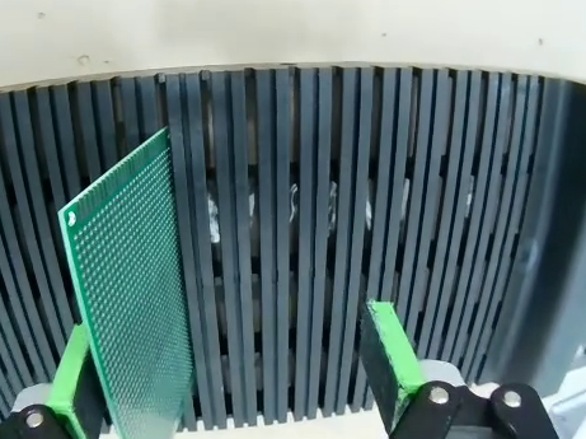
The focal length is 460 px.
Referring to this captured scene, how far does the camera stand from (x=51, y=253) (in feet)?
0.54

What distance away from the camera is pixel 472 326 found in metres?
0.22

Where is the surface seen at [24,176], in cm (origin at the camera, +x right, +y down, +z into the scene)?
(-10.0, -1.6, 15.1)

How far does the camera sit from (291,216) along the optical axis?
0.18 meters

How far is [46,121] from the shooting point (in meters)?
0.14

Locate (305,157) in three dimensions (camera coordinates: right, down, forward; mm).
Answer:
(5, -23, 167)

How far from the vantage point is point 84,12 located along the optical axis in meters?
0.15

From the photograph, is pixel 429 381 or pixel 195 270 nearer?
pixel 429 381

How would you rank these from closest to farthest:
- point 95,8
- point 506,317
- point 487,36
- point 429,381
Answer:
point 429,381, point 95,8, point 487,36, point 506,317

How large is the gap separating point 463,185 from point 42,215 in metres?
0.17

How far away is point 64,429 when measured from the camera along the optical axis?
0.09m

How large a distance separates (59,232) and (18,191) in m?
0.02

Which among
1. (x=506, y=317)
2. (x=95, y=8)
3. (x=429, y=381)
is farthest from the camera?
(x=506, y=317)

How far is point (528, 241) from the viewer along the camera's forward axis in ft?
0.66

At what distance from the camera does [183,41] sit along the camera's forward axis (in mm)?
162

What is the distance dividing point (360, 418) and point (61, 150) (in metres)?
0.21

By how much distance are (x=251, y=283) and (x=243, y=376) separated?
50 millimetres

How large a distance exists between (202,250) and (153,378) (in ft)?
0.17

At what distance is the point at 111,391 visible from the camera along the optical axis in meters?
0.11

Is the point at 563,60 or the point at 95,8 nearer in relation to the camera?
the point at 95,8

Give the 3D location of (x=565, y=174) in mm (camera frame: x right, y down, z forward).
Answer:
(126, -19, 186)

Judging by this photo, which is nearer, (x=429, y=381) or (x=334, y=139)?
(x=429, y=381)

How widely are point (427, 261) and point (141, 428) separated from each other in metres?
0.14
